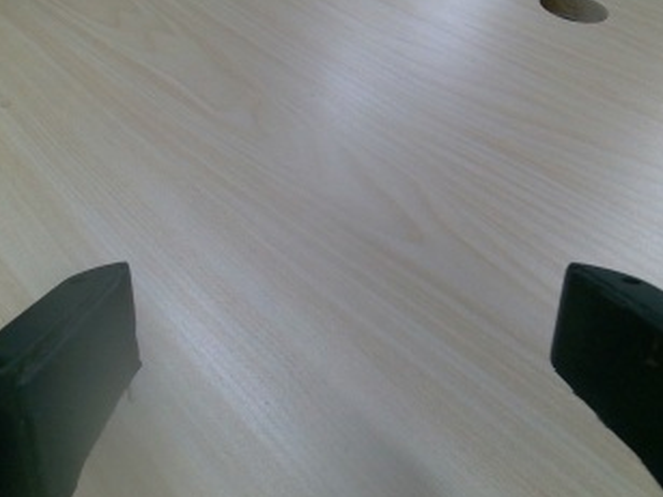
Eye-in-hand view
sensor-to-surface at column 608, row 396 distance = 0.083 meters
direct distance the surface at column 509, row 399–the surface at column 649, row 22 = 0.330 meters
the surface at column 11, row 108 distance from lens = 0.227 meters
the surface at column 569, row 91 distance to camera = 0.285 meters
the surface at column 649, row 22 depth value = 0.349 meters
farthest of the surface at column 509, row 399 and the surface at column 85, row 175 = the surface at column 85, row 175
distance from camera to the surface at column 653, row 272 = 0.203 meters
